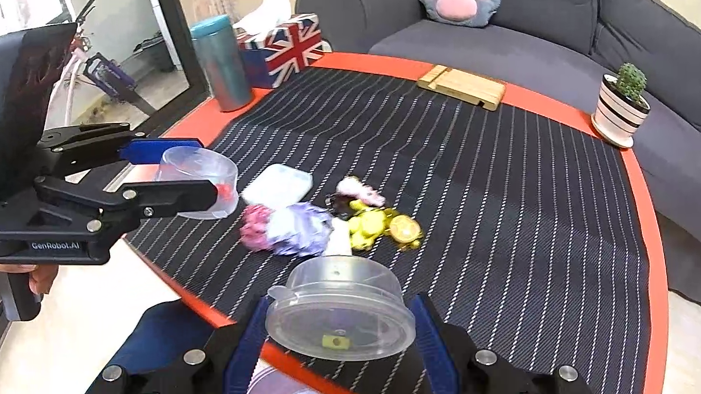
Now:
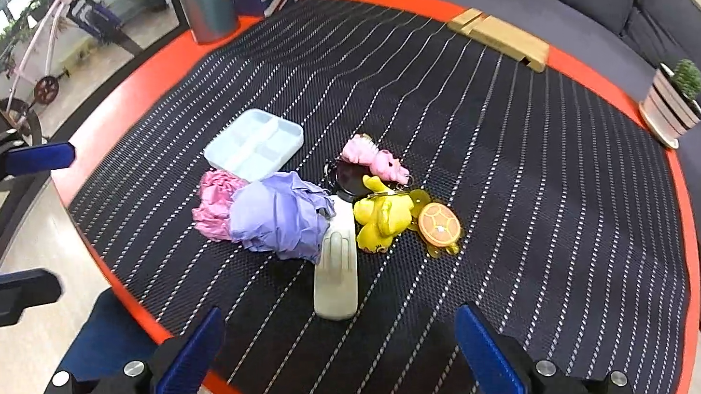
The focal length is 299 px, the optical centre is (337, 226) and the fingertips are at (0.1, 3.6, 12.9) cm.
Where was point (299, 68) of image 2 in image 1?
[305, 133]
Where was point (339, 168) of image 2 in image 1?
[336, 200]
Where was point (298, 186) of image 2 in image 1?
[310, 208]
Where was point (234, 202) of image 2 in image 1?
[269, 222]
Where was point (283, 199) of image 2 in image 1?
[301, 216]
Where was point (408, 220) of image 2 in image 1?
[382, 227]
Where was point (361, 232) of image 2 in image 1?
[353, 237]
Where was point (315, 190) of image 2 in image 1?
[321, 210]
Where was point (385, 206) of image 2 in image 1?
[365, 218]
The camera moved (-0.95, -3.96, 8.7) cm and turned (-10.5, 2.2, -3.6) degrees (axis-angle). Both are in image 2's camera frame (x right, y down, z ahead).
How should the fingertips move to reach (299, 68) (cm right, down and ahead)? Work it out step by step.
Match in image 1: (305, 133)
Lens distortion: too large to triangulate
Estimated depth ≈ 24.3 cm
Right of the camera ≈ -3.5 cm
Down from the camera ≈ -14.4 cm
From the fingertips = (right, down, depth) − fingertips = (-3.5, -14.4, 24.3) − (0.1, 3.6, 12.9) = (-3.6, -18.0, 11.4) cm
Would closing now pinch that exact spot? no
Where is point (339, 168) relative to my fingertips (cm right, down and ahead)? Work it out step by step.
Match in image 1: (336, 200)
Lens distortion: small
With the camera's turn undone = (336, 200) rotated by (10.5, -2.2, 3.6) degrees = (328, 143)
Parallax in y = 143 − 168 = -25 px
Pixels from centre = 143 − 226 = -83 px
Depth = (focal length × move down − pixels from centre × move ahead) ÷ parallax = (299 × (-3.96) − (-83) × 8.7) ÷ (-25) = (-1184.04 − (-722.1)) ÷ (-25) = -461.94 ÷ (-25) = 18.5 cm
Right of the camera = (x − centre x) × depth ÷ focal length = (339 − 337) × 18.5 ÷ 299 = 0.1 cm
Down from the camera = (y − centre y) × depth ÷ focal length = (168 − 226) × 18.5 ÷ 299 = -3.6 cm
From the fingertips = (right, down, depth) − fingertips = (0.1, -3.6, 18.5) − (0.1, 3.6, 12.9) = (0.0, -7.2, 5.6) cm
Would closing now pinch that exact spot? no
